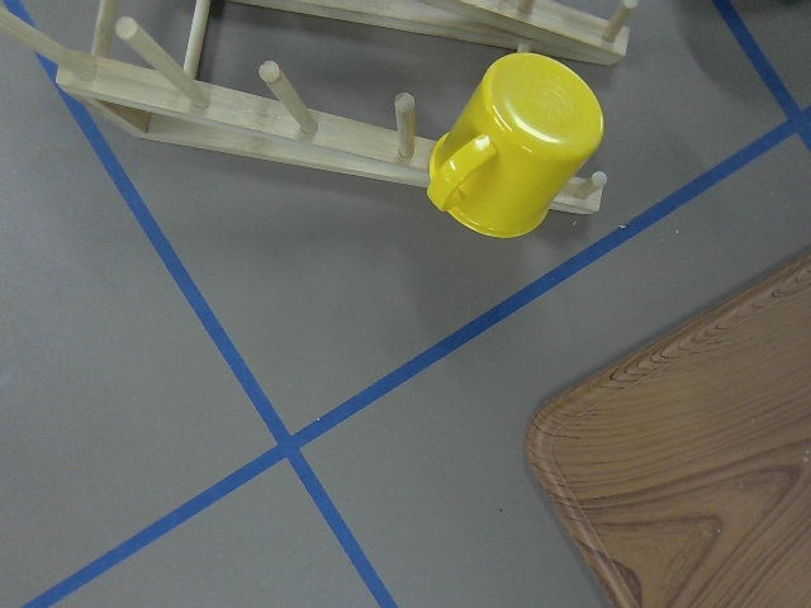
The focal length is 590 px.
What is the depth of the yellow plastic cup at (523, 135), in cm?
29.7
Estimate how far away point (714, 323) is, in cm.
37.3
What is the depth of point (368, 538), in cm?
38.8
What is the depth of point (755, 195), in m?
0.386
